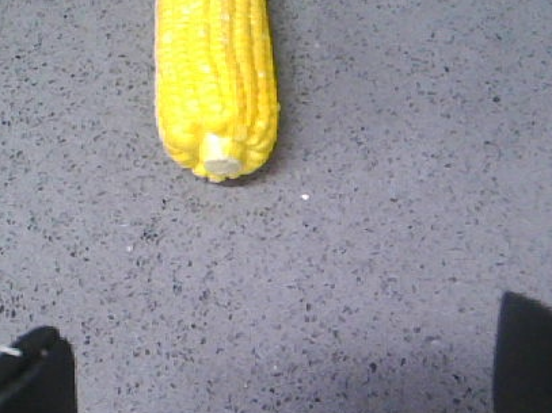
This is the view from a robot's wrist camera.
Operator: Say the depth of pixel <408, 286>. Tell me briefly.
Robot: 0.27 m from the camera.
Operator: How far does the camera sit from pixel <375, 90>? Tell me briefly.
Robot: About 0.31 m from the camera.
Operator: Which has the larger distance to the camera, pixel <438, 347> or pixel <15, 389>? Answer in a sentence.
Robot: Pixel <438, 347> is more distant.
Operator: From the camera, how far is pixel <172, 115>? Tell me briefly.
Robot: Close to 0.26 m.
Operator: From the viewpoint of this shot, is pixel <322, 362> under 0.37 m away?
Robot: yes
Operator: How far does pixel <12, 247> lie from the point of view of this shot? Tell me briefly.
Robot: About 0.28 m from the camera.
